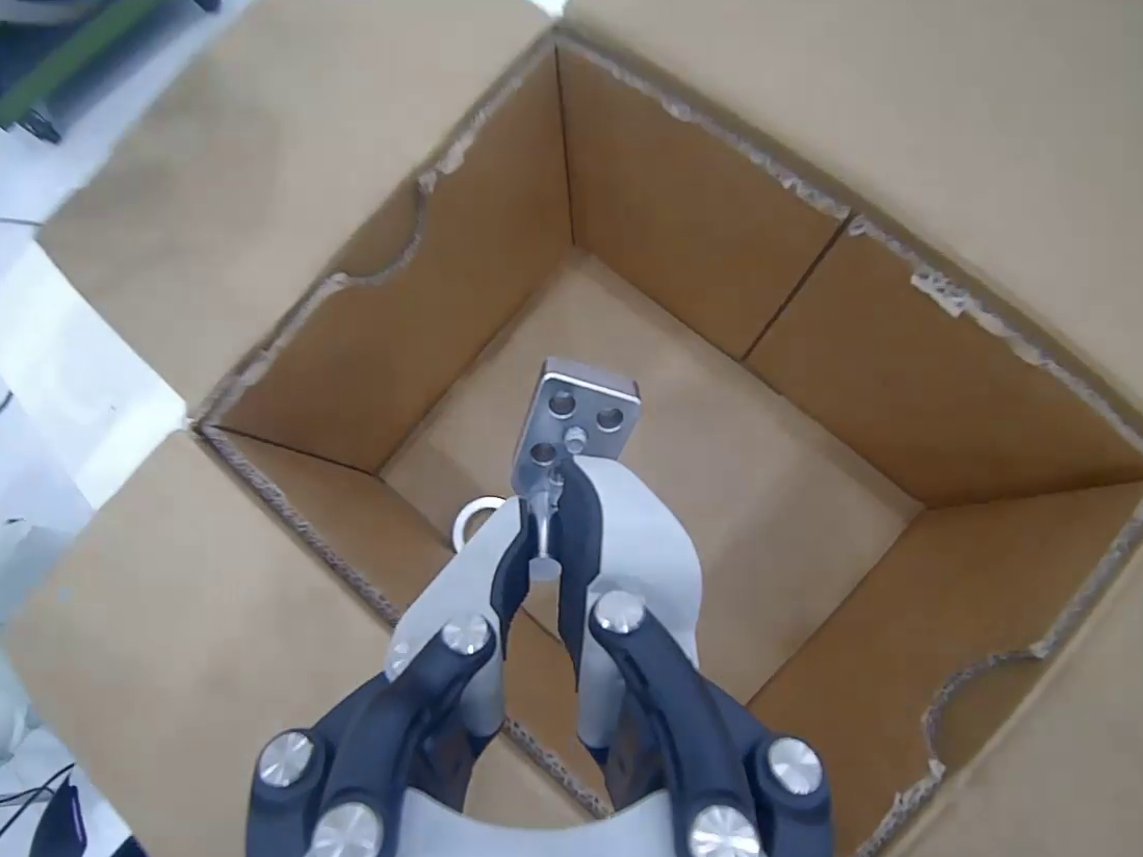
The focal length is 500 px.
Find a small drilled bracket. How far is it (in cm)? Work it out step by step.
Position in the image: (598, 404)
Edge pixels: (525, 421), (621, 451)
Size in pixels = √((621 - 525)² + (451 - 421)²) = 101 px
Physical size ≈ 2.7 cm
Distance = focal length · physical size / size in pixels = 500 · 2.7 / 101 = 13.4 cm
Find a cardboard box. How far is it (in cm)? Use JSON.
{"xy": [903, 251], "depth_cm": 17.4}
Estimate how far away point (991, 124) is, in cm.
15.4
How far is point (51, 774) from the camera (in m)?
0.59
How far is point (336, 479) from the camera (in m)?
0.27
